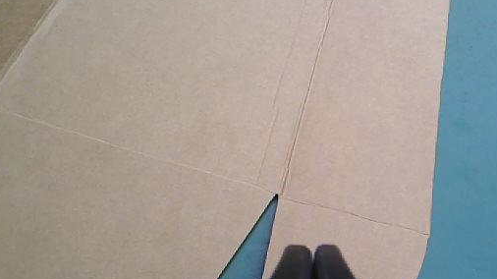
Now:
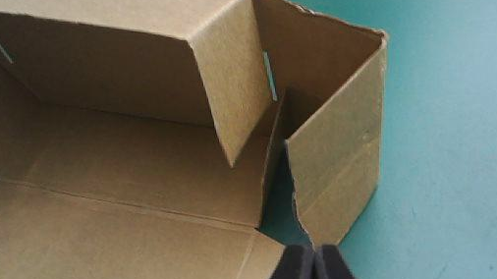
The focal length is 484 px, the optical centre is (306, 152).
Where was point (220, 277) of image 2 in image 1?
[48, 57]
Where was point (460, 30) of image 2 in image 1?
out of view
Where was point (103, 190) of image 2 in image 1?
out of view
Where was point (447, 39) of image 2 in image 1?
out of view
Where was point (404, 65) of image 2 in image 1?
out of view
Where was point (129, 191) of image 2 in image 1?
out of view
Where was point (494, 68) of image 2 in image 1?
out of view
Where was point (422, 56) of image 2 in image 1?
out of view
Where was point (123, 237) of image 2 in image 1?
out of view
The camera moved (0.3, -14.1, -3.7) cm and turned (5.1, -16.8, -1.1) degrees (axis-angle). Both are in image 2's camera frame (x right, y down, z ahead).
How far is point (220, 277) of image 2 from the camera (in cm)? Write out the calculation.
In image 1: (48, 57)
Lens distortion: small
With the camera's turn undone = (48, 57) rotated by (-5.1, 16.8, 1.1) degrees = (213, 105)
Shift in y = 105 − 277 = -172 px
Pixels from centre = 105 − 152 = -47 px
Depth = (focal length × move down − pixels from centre × move ahead) / shift = (484 × (-14.1) − (-47) × (-3.7)) / (-172) = (-6824.4 − 173.9) / (-172) = -6998.3 / (-172) = 40.7 cm
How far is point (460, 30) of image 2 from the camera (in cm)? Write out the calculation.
In image 1: out of view, so can't triangulate
Depth ≈ 55.1 cm
